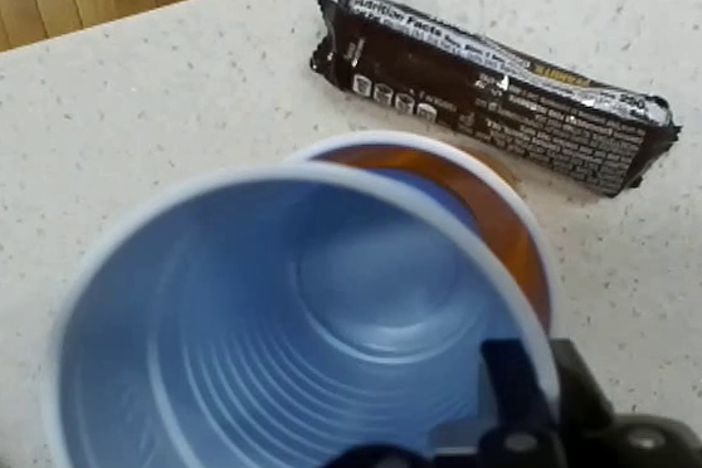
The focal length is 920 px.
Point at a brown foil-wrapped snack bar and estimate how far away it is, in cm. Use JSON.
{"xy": [437, 72], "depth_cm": 31.0}
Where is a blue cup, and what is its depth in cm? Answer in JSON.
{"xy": [286, 308], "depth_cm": 24.1}
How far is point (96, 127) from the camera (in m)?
0.371
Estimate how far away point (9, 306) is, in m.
0.407
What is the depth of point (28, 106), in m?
0.375
